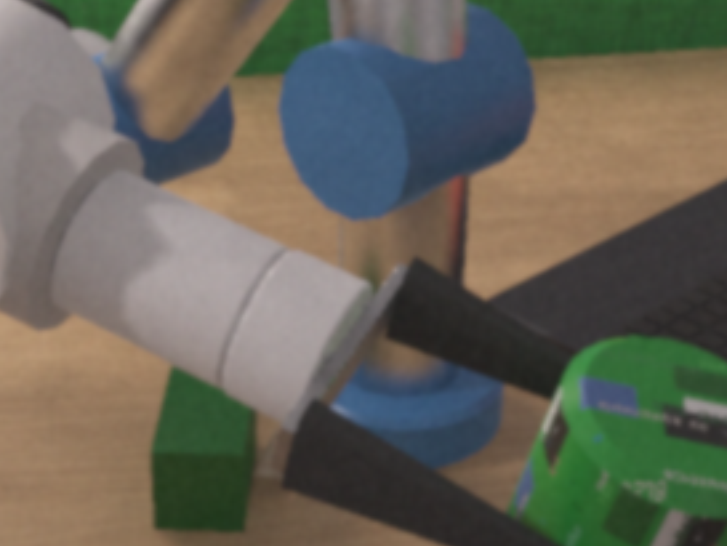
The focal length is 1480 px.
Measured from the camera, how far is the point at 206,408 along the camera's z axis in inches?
31.22

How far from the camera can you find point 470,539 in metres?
0.505

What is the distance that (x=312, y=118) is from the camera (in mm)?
766

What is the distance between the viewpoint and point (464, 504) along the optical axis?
1.635 ft

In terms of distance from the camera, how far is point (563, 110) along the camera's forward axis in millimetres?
1291

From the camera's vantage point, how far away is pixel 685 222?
3.544 ft

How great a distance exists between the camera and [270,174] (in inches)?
45.88

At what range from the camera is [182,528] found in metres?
0.781

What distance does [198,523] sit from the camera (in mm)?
779
